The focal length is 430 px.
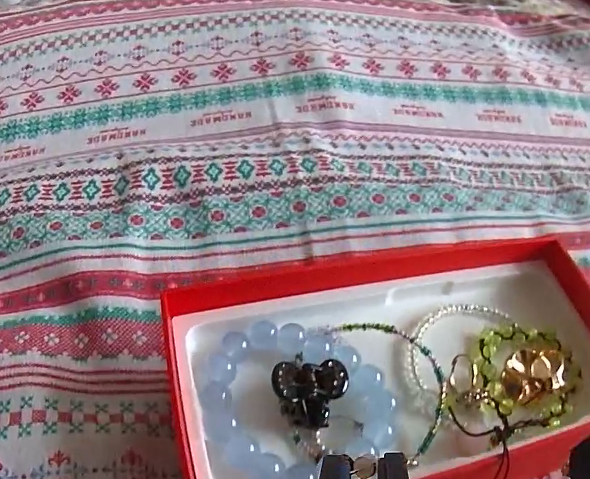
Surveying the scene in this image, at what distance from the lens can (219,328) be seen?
0.20m

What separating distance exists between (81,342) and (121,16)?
295 millimetres

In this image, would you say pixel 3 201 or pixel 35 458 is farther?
pixel 3 201

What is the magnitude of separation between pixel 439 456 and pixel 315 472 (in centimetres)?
4.6

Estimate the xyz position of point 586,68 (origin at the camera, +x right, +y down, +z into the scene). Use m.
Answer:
(0.282, -0.187, 0.431)

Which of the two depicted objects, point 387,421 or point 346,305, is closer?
point 387,421

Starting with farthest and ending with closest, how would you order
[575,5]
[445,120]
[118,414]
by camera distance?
[575,5], [445,120], [118,414]

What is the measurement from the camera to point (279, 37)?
38.6 cm

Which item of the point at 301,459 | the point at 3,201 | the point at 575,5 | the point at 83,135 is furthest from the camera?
the point at 575,5

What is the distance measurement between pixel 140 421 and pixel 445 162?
0.816ft

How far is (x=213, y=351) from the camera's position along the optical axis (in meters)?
0.19

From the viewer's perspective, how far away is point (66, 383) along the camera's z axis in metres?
0.20

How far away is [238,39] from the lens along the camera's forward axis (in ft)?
1.26

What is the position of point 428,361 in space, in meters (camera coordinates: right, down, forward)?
(0.054, 0.049, 0.195)

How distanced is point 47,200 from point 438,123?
10.78 inches

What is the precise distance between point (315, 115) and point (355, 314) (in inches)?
7.29

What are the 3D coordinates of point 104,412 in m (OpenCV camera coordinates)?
(-0.084, 0.071, 0.199)

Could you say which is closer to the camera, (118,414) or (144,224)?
(118,414)

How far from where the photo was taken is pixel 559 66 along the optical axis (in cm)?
43.2

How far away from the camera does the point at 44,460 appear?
171 mm

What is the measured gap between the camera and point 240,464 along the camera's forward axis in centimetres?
15.7

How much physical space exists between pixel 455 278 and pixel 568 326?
0.189 ft

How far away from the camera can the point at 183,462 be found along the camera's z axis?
0.14 meters
